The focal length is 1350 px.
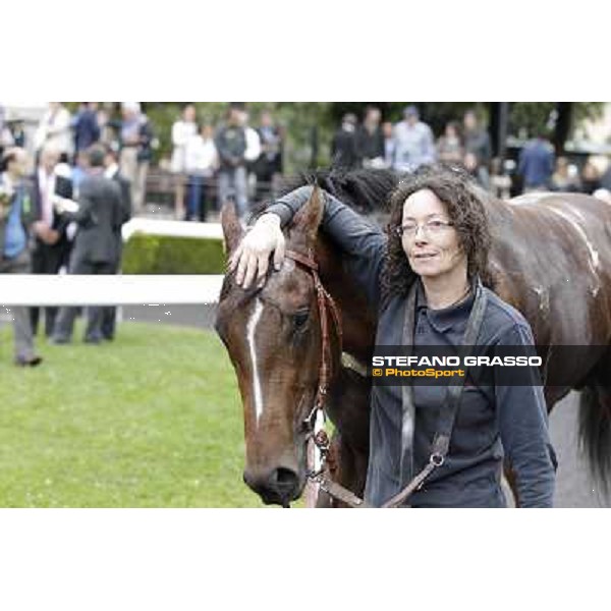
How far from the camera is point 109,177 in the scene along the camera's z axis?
14641 millimetres

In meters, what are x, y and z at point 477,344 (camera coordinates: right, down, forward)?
(0.46, 0.11, 3.63)

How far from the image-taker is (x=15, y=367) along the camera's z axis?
1230 cm

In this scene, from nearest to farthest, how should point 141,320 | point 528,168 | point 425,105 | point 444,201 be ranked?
point 444,201
point 141,320
point 528,168
point 425,105

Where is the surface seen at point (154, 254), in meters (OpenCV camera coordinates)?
(-1.87, -0.64, 16.66)

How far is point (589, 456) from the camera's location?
277 inches

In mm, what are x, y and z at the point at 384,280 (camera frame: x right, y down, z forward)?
(241, -76, 4121)

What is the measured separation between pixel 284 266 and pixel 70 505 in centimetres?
377

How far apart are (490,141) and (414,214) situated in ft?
57.3

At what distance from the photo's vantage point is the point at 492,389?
3.67m

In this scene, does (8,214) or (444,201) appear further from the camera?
(8,214)

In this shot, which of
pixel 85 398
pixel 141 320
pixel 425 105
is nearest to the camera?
pixel 85 398

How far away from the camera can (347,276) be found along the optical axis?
4.49 m

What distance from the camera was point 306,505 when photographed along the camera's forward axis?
19.7 feet

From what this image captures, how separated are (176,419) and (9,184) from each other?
4421 mm

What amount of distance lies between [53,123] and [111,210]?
3932mm

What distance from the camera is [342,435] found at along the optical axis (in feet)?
16.7

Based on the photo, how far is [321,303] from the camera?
13.6ft

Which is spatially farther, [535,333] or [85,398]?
[85,398]

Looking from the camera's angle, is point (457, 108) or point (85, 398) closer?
point (85, 398)

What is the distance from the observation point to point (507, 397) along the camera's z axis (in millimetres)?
3635

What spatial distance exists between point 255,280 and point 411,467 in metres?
0.71

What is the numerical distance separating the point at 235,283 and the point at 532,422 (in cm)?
95
